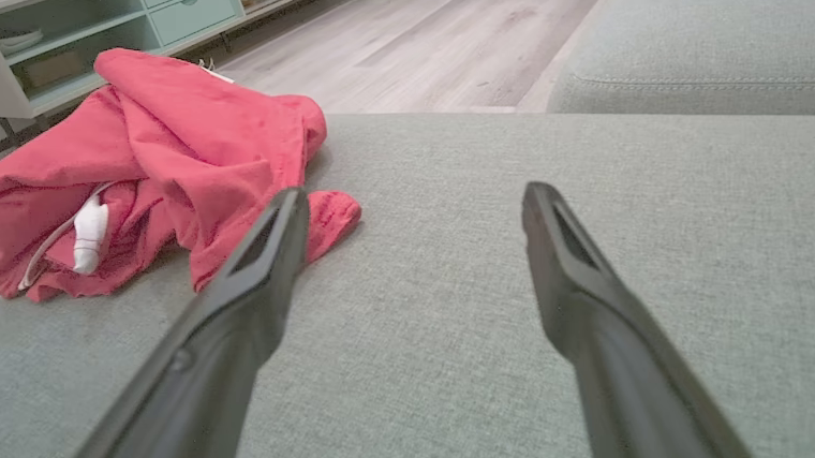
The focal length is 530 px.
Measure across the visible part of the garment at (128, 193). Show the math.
Actual span ≈ 18.9 cm
Edge pixels: (28, 297), (236, 83)
Span in the image = √((236 - 28)² + (297 - 83)²) = 298 px
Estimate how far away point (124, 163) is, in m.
0.332
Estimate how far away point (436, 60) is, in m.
1.733
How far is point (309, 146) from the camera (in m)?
0.380
